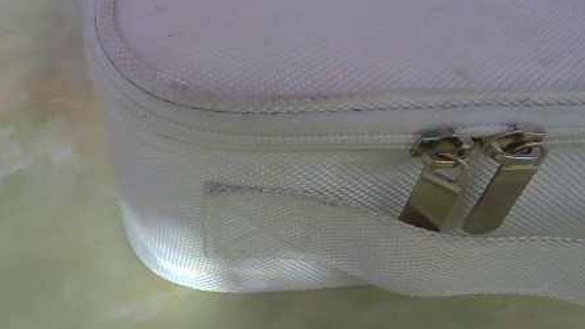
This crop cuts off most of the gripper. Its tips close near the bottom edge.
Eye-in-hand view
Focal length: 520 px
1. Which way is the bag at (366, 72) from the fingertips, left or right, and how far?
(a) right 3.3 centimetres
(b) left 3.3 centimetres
a
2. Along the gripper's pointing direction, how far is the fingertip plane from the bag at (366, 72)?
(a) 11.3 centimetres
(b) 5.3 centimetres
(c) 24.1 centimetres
b
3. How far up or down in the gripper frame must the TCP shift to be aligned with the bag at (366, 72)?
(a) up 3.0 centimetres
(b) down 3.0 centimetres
a
